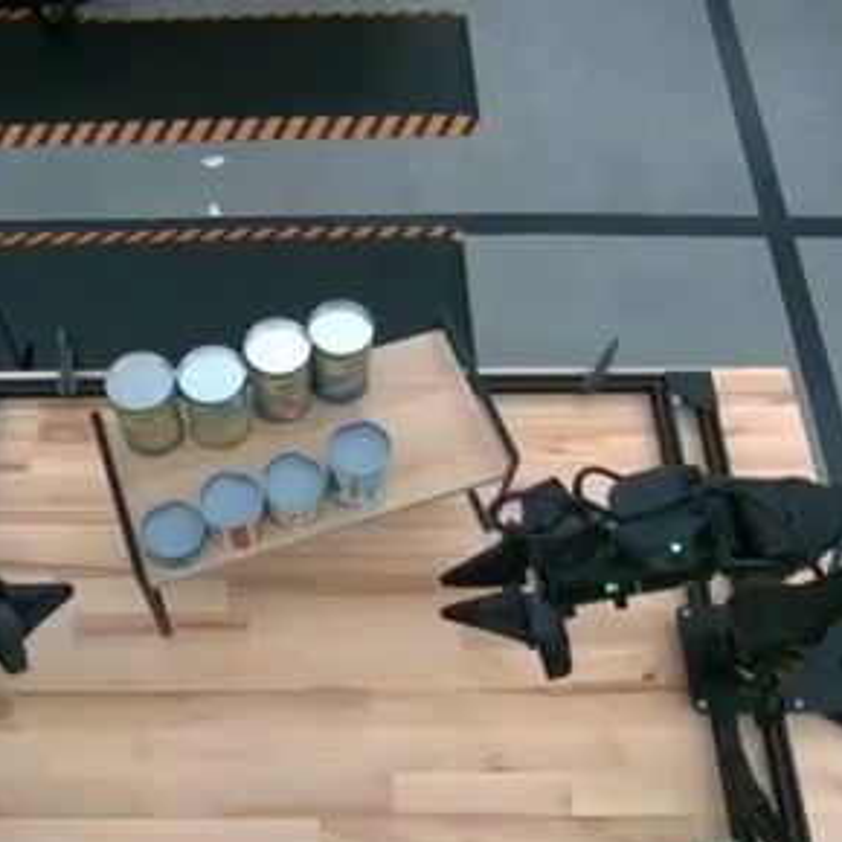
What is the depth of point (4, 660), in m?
0.787
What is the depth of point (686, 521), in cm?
63.0
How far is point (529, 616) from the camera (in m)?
0.681
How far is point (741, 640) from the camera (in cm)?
92.5
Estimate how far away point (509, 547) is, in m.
0.777
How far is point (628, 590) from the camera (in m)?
0.720
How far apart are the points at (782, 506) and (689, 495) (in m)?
0.102
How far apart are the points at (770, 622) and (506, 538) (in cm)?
31.7
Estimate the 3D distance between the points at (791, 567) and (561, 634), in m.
0.178
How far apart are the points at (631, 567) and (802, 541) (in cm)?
12.0
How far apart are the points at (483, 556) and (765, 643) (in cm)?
32.7
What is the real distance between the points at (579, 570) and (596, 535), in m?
0.036
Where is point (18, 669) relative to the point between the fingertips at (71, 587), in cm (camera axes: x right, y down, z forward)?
-1.6, 6.2, -11.1
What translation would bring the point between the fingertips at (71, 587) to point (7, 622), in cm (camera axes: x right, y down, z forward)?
-2.1, 2.1, -12.5
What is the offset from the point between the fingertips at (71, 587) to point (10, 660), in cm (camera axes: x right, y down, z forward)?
-2.1, 5.4, -11.7
